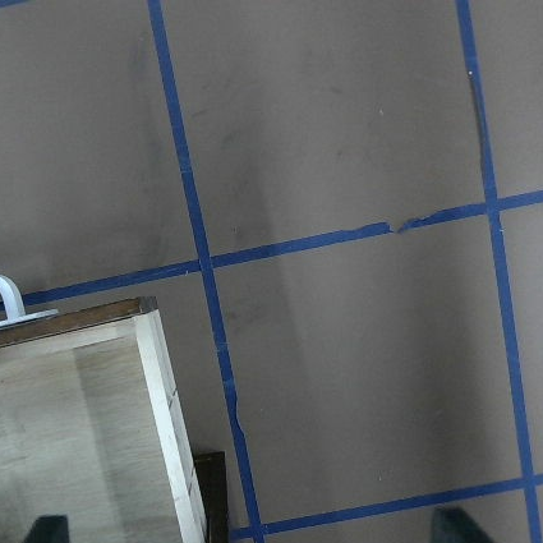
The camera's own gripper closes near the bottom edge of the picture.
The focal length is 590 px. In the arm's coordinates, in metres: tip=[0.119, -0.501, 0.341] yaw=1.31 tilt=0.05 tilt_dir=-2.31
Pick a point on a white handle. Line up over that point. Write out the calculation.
White handle: pixel (10, 294)
Going straight down, the gripper lands at: (236, 347)
Error right in the picture ~ -0.135 m
Error up in the picture ~ 0.055 m
Picture right, in the arm's axes = (cos(yaw), sin(yaw)) = (cos(1.31), sin(1.31)) = (0.258, 0.966)
Picture up, in the arm's axes = (-sin(yaw), cos(yaw)) = (-0.966, 0.258)
Move = error right * picture right + error up * picture up = -0.135 * (0.258, 0.966) + 0.055 * (-0.966, 0.258) = (-0.088, -0.116) m
Goal = tip + move = (0.119, -0.501) + (-0.088, -0.116) = (0.031, -0.617) m
Length of the move = sqrt((-0.088)**2 + (-0.116)**2) = 0.146 m
Lined up before moving (within 0.02 m)? 0.146 >= 0.02, so no
